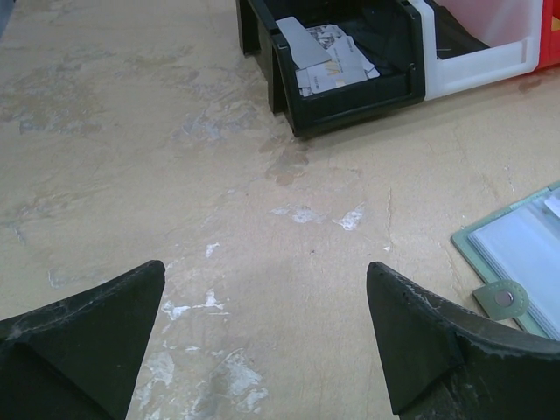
[INFO] the spot at pixel <384, 286> depth from viewpoint: 4.9 inches
[INFO] the spot at pixel <326, 21> to the spot at pixel <419, 77> depth separation: 3.8 inches
[INFO] the spot at pixel <126, 402> range from camera: 4.5 inches
[INFO] proximity winner the spot at pixel <147, 216> vs the spot at pixel <89, 66>: The spot at pixel <147, 216>
[INFO] the spot at pixel <405, 257> z-depth: 9.7 inches
